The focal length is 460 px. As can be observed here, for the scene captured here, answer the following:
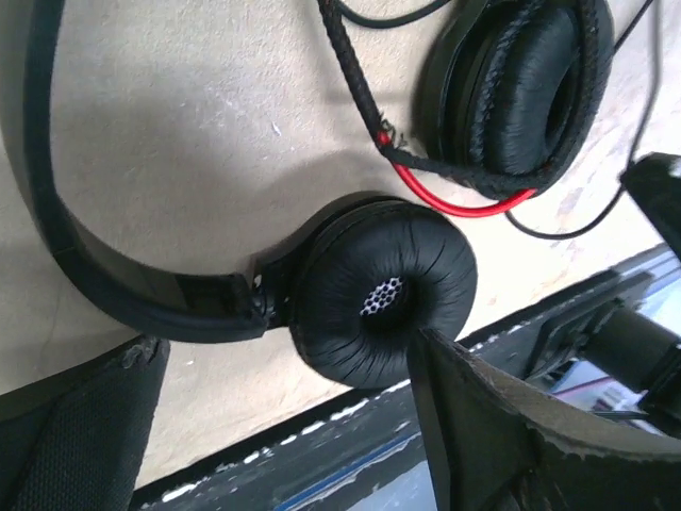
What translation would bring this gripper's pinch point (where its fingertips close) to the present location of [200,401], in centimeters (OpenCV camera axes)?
(-4.2, 3.2, 3.1)

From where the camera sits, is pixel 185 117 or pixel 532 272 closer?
pixel 185 117

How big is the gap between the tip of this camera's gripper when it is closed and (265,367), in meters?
0.05

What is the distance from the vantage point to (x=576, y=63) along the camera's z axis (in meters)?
0.14

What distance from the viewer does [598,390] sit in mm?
471

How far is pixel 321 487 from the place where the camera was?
278mm

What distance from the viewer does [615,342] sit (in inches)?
16.10

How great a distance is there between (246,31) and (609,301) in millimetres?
421

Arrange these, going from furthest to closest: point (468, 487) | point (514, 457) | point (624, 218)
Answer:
point (624, 218)
point (468, 487)
point (514, 457)

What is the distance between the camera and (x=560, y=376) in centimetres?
46.9

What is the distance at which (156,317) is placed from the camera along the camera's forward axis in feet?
0.39

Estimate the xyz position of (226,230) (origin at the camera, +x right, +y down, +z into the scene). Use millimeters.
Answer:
(-36, -8, 144)

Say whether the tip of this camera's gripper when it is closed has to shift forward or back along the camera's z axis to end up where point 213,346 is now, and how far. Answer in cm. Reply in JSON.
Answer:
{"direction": "forward", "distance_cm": 1.9}

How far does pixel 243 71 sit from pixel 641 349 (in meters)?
0.41

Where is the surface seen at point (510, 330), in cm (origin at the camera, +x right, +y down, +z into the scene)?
(12.5, 5.5, 34.2)

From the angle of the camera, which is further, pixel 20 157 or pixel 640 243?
pixel 640 243

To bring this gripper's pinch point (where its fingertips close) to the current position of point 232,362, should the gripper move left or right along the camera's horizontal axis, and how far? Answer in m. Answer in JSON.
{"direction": "left", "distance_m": 0.029}

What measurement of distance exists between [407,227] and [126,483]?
0.352 ft

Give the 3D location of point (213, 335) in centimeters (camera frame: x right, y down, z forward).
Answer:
(-3.7, 2.3, 13.0)

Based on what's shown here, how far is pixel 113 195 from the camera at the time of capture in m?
0.12

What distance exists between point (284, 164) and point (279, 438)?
14.4 centimetres

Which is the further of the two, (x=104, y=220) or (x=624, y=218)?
(x=624, y=218)

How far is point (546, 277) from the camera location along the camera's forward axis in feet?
1.10

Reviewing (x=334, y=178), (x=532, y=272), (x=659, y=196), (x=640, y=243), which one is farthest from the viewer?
(x=640, y=243)

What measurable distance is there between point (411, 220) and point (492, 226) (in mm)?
115

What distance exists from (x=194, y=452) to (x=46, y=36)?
0.17 metres

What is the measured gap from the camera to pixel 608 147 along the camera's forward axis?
0.28m
